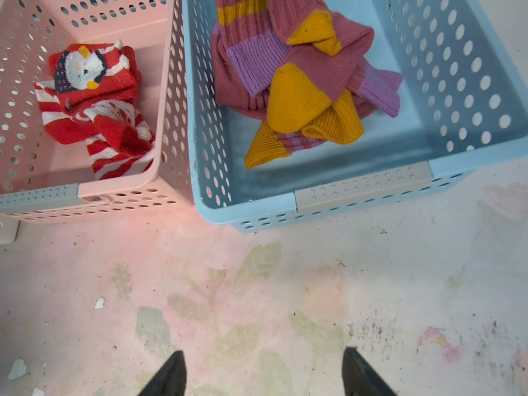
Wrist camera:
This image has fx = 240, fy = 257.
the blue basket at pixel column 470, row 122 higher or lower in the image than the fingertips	higher
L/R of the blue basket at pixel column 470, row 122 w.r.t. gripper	right
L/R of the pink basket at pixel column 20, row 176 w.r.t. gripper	left
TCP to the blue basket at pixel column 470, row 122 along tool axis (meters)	0.133
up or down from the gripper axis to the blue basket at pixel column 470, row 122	up
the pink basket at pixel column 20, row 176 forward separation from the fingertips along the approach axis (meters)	0.196
